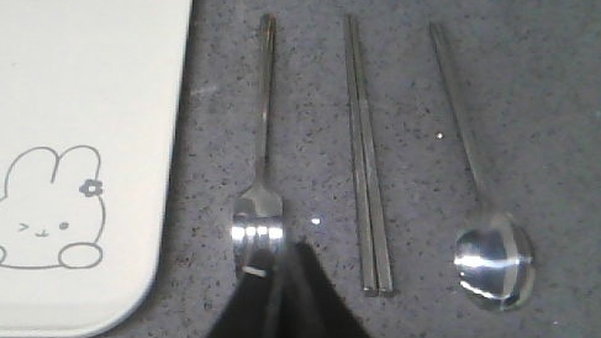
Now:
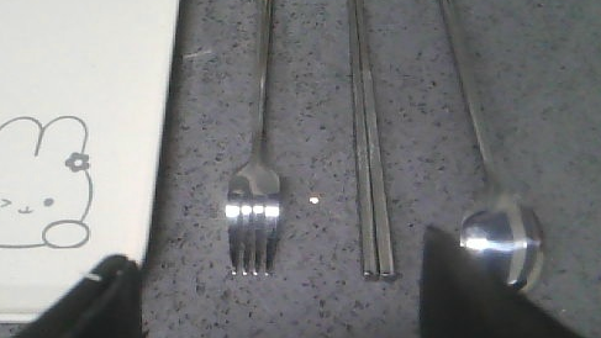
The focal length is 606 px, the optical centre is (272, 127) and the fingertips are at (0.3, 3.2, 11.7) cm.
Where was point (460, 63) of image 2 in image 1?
[452, 92]
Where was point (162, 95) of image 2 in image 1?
[171, 125]
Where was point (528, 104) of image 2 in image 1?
[517, 128]
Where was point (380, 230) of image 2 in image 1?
[379, 248]
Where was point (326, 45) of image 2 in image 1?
[325, 76]
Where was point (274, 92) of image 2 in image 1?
[276, 121]
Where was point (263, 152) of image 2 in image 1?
[266, 176]
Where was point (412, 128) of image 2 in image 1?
[408, 153]
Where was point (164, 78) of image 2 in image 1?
[173, 109]
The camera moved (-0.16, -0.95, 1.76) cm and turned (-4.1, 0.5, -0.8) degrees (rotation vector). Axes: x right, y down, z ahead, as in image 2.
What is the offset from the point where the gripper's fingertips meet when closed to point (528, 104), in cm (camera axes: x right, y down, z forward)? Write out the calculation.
In image 1: (517, 128)
Lens distortion: small
With the camera's turn undone = (517, 128) rotated by (4.1, -0.5, 0.8) degrees = (512, 88)
Disparity in x = 512 − 528 = -16 px
Pixels from centre = 512 − 272 = 240 px
Depth = (focal length × move right − pixels from centre × move ahead) / disparity = (606 × (-0.16) − 240 × 1.76) / (-16) = (-96.96 − 422.4) / (-16) = -519.36 / (-16) = 32.5 cm
Right of the camera = (x − centre x) × depth / focal length = (528 − 272) × 32.5 / 606 = 13.7 cm
Down from the camera = (y − centre y) × depth / focal length = (104 − 127) × 32.5 / 606 = -1.2 cm
From the fingertips = (right, down, depth) − fingertips = (13.7, -1.2, 32.5) − (0.3, 3.2, 11.7) = (13.4, -4.4, 20.8) cm
Between the fingers? no
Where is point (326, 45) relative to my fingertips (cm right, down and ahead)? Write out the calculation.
In image 1: (325, 76)
Lens distortion: small
With the camera's turn undone = (325, 76) rotated by (4.1, -0.5, 0.8) degrees = (321, 33)
Disparity in y = 33 − 45 = -12 px
Pixels from centre = 33 − 127 = -94 px
Depth = (focal length × move down − pixels from centre × move ahead) / disparity = (606 × (-0.95) − (-94) × 1.76) / (-12) = (-575.7 − (-165.44)) / (-12) = -410.26 / (-12) = 34.2 cm
Right of the camera = (x − centre x) × depth / focal length = (326 − 272) × 34.2 / 606 = 3.0 cm
Down from the camera = (y − centre y) × depth / focal length = (45 − 127) × 34.2 / 606 = -4.6 cm
From the fingertips = (right, down, depth) − fingertips = (3.0, -4.6, 34.2) − (0.3, 3.2, 11.7) = (2.7, -7.8, 22.5) cm
Between the fingers? no
